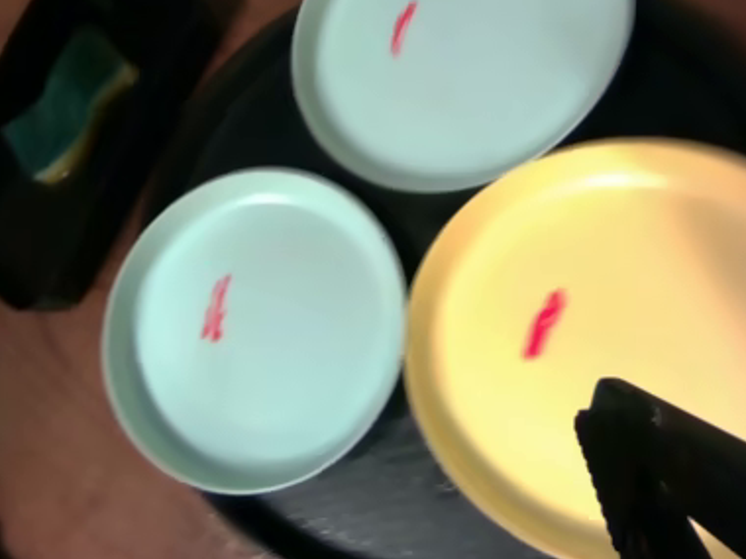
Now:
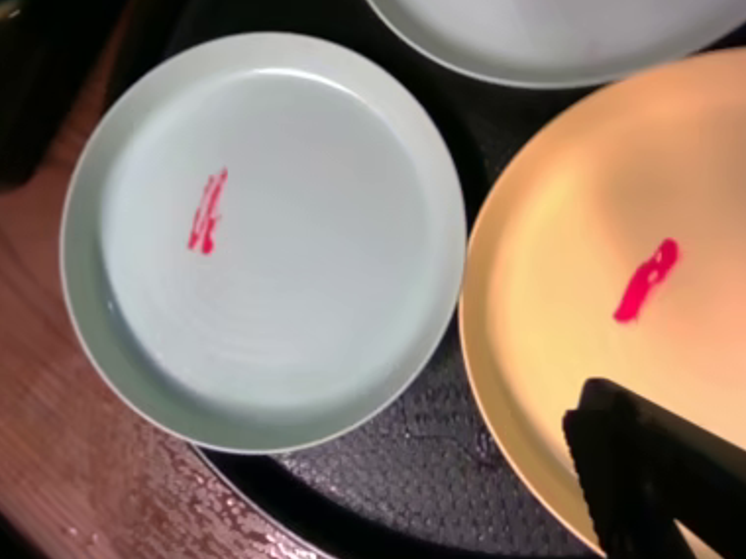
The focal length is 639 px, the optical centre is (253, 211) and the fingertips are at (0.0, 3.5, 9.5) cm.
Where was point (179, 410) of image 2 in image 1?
[194, 466]
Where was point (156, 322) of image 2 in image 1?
[178, 401]
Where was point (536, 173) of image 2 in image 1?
[454, 251]
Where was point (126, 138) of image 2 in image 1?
[153, 257]
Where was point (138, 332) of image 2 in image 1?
[165, 410]
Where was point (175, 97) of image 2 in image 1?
[190, 224]
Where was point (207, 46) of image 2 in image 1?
[211, 183]
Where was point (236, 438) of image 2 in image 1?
[235, 482]
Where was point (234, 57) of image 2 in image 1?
[233, 191]
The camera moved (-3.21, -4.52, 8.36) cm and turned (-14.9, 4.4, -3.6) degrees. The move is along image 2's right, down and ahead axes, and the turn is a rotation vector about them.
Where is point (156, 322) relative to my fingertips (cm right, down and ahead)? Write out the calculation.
In image 1: (178, 401)
Lens distortion: small
Corrected for the turn = (178, 401) rotated by (14.9, -4.4, 3.6) degrees = (125, 224)
Parallax in y = 224 − 322 = -98 px
Pixels from centre = 224 − 211 = 13 px
Depth = (focal length × move down − pixels from centre × move ahead) / parallax = (639 × (-4.52) − 13 × 8.36) / (-98) = (-2888.28 − 108.68) / (-98) = -2996.96 / (-98) = 30.6 cm
Right of the camera = (x − centre x) × depth / focal length = (156 − 253) × 30.6 / 639 = -4.6 cm
Down from the camera = (y − centre y) × depth / focal length = (322 − 211) × 30.6 / 639 = 5.3 cm
Offset = (right, down, depth) − fingertips = (-4.6, 5.3, 30.6) − (0.0, 3.5, 9.5) = (-4.6, 1.8, 21.1) cm
Between the fingers? no
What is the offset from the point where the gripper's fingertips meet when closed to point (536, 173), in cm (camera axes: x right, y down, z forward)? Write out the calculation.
In image 1: (454, 251)
Lens distortion: small
Corrected for the turn = (454, 251) rotated by (14.9, -4.4, 3.6) degrees = (406, 95)
Parallax in x = 406 − 536 = -130 px
Pixels from centre = 406 − 253 = 153 px
Depth = (focal length × move right − pixels from centre × move ahead) / parallax = (639 × (-3.21) − 153 × 8.36) / (-130) = (-2051.19 − 1279.08) / (-130) = -3330.27 / (-130) = 25.6 cm
Right of the camera = (x − centre x) × depth / focal length = (536 − 253) × 25.6 / 639 = 11.3 cm
Down from the camera = (y − centre y) × depth / focal length = (173 − 211) × 25.6 / 639 = -1.5 cm
Offset = (right, down, depth) − fingertips = (11.3, -1.5, 25.6) − (0.0, 3.5, 9.5) = (11.3, -5.0, 16.1) cm
Between the fingers? no
